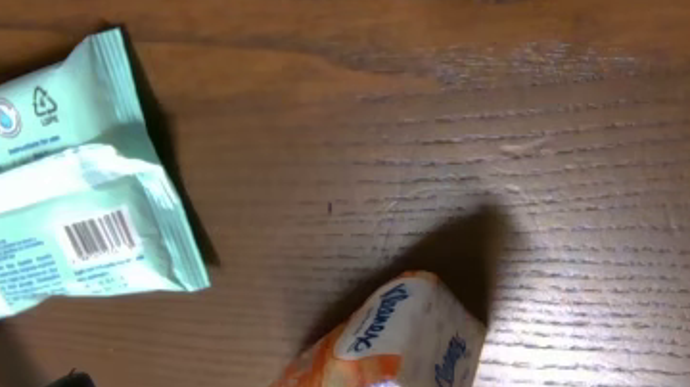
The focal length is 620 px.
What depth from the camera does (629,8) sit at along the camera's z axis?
0.138m

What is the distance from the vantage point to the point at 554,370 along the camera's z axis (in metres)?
0.173

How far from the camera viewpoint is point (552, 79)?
15.0cm

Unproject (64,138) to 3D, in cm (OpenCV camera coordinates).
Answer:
(-8.8, -1.7, 20.4)

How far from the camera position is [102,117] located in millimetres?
201

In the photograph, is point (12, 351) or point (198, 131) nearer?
point (198, 131)

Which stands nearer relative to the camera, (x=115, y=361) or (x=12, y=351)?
(x=115, y=361)

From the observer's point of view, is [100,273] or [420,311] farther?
[100,273]

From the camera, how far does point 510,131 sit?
0.158m

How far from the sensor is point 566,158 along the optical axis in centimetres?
15.4

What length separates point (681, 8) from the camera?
0.133 metres

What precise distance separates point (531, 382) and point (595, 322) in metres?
0.028

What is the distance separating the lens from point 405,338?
0.150 metres

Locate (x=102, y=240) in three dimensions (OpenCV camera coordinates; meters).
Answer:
(-0.079, 0.015, 0.210)

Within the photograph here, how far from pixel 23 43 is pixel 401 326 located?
0.163 m

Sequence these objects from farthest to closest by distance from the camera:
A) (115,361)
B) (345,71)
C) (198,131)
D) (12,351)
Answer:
(12,351), (115,361), (198,131), (345,71)

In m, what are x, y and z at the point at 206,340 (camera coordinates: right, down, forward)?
(-0.049, 0.053, 0.229)

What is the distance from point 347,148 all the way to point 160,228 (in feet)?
0.235

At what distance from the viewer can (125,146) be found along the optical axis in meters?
0.199

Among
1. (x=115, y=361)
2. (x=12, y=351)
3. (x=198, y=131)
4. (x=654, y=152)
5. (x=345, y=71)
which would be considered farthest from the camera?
(x=12, y=351)

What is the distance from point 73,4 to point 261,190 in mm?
86

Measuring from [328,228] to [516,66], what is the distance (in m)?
0.075

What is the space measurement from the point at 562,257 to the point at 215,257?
0.374 feet
